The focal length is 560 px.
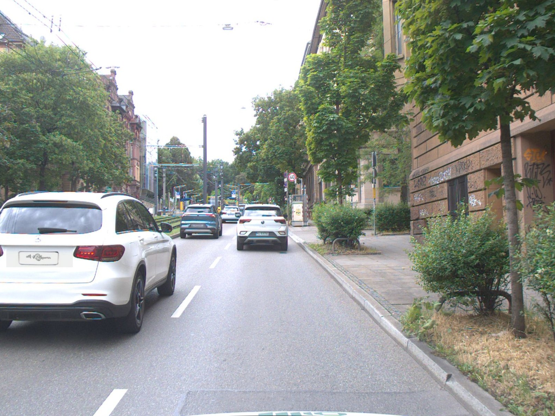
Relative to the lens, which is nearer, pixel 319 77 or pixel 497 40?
pixel 497 40

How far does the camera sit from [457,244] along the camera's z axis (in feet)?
19.2

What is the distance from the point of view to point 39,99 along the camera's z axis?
1638 inches

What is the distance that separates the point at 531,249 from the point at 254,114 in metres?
42.7

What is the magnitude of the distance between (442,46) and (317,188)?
4813cm

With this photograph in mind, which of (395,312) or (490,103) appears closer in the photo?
(490,103)

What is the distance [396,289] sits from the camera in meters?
9.16

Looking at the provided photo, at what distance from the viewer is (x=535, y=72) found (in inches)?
172

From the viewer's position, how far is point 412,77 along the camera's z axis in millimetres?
6456

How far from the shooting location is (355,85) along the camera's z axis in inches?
641

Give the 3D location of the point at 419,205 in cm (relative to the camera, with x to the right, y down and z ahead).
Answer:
(466, -7, 1836)

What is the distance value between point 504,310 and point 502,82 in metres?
2.82

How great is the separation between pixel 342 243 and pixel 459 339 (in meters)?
10.8

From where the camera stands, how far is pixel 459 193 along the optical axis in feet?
48.7

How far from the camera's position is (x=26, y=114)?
127 feet

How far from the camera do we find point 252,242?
1848 centimetres

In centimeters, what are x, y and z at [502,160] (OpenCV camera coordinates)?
(484, -98, 1208)

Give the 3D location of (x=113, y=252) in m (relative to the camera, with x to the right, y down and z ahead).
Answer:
(-1.67, 0.43, 5.69)

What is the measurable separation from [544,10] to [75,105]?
4233 cm

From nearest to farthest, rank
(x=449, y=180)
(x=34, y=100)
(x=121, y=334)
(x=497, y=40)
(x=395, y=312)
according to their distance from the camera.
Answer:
(x=497, y=40), (x=121, y=334), (x=395, y=312), (x=449, y=180), (x=34, y=100)

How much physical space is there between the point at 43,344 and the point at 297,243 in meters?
17.0

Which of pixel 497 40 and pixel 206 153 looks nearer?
pixel 497 40

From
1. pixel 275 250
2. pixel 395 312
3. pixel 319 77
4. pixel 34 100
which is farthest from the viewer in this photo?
pixel 34 100
